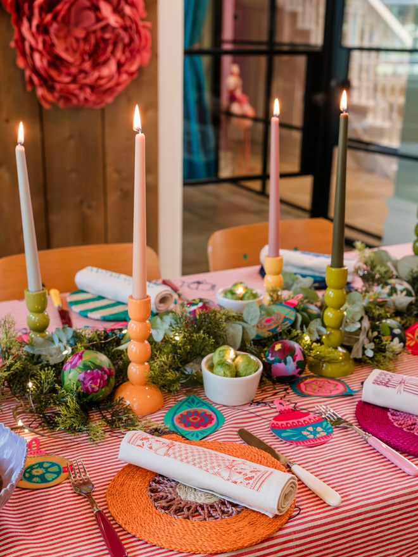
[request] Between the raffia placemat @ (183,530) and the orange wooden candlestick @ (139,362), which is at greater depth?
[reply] The more distant is the orange wooden candlestick.
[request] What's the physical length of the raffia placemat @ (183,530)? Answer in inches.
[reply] Best guess, 11 inches.
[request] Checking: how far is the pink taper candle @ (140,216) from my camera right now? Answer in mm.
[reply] 1547 millimeters or so.
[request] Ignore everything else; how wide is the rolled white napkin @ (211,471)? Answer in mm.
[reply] That'd be about 66 millimeters.
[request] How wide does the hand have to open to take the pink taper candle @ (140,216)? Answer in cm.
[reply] Best guess: 2 centimeters.
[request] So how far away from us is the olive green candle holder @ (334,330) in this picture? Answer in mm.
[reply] It's roughly 1789 millimeters from the lens.
